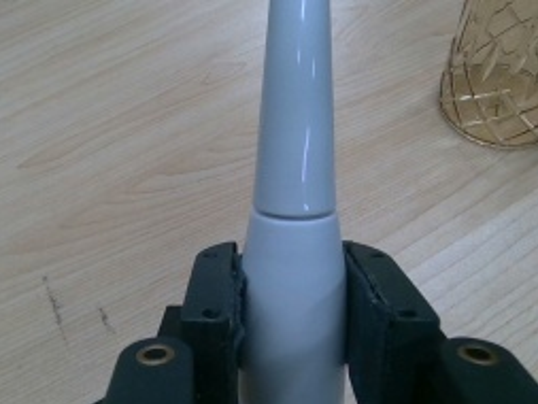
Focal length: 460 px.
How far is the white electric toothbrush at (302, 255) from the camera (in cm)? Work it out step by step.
Actual span ≈ 1.9 cm
Edge pixels: (243, 254), (343, 256)
Span in the image = √((343 - 243)² + (256 - 254)²) = 100 px
Depth = focal length · actual span / span in the image = 460 · 1.9 / 100 = 8.7 cm
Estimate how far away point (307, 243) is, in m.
0.084
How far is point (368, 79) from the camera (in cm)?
28.7
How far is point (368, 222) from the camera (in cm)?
24.0
